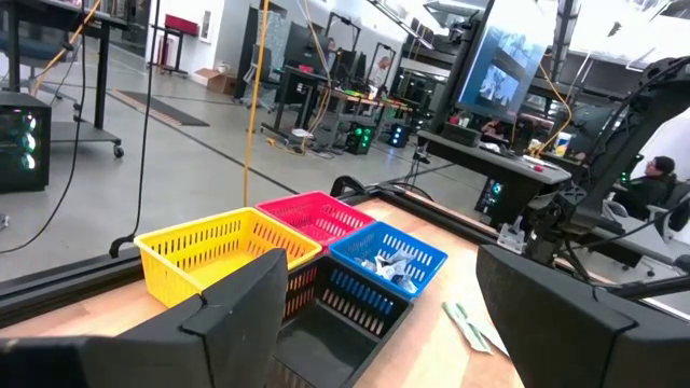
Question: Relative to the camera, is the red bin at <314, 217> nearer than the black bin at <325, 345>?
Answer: no

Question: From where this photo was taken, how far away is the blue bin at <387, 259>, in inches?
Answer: approx. 19.9 inches

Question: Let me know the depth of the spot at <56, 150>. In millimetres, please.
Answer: approx. 2219 millimetres

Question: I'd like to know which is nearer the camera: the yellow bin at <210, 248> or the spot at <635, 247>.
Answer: the yellow bin at <210, 248>

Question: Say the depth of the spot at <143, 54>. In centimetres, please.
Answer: approx. 478.3 centimetres

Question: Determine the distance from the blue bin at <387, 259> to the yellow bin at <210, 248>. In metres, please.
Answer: approx. 0.245 metres

